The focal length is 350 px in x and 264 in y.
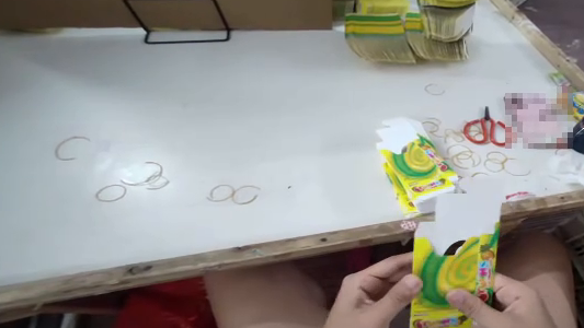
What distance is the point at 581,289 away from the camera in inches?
18.52

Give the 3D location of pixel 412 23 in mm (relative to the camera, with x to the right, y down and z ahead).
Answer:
(228, -362, 651)

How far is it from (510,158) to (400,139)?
0.182m

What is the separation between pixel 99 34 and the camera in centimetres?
81.3

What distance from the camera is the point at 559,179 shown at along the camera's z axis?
42.5 cm

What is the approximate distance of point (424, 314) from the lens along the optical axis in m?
0.268

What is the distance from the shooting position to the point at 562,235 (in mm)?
509

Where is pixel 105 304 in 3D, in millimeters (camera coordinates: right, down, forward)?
(-441, 475, 1081)

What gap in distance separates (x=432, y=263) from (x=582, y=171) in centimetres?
35.7

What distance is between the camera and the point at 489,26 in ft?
2.291

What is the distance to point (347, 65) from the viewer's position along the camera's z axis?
667mm

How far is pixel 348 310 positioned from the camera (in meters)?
0.275

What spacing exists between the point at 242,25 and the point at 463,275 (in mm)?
744

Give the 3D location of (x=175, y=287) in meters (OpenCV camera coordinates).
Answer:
(-0.260, 0.396, 0.976)

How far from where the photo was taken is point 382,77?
25.07 inches
